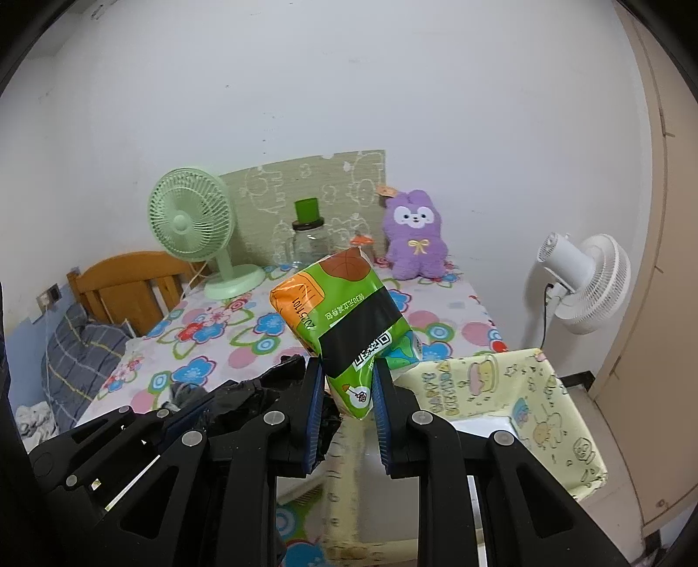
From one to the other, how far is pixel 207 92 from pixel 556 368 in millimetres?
1642

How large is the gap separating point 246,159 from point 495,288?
2.685 ft

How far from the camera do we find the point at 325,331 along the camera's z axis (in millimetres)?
113

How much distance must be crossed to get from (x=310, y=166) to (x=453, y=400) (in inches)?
24.23

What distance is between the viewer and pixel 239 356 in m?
0.417

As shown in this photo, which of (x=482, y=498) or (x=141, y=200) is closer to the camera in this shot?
(x=482, y=498)

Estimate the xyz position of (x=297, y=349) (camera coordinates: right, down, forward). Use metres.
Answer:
(-0.079, 0.080, 0.421)

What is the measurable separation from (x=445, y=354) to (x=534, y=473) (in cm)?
33.7

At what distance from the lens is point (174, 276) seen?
2.559 feet

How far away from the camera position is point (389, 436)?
73 mm

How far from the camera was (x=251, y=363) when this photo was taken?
40.0 cm

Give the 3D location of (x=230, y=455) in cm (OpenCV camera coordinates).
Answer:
(-3.4, 4.6, 6.4)

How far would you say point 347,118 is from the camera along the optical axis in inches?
21.81

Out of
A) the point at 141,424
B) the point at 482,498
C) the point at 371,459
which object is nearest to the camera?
the point at 482,498

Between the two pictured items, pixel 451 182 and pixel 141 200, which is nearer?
pixel 451 182

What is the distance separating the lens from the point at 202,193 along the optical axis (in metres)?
0.452

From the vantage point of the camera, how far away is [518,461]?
5.3 centimetres

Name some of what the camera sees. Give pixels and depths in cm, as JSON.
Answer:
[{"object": "tissue pack", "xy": [349, 323], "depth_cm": 11.8}, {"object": "yellow fabric bin", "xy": [550, 406], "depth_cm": 16.9}]
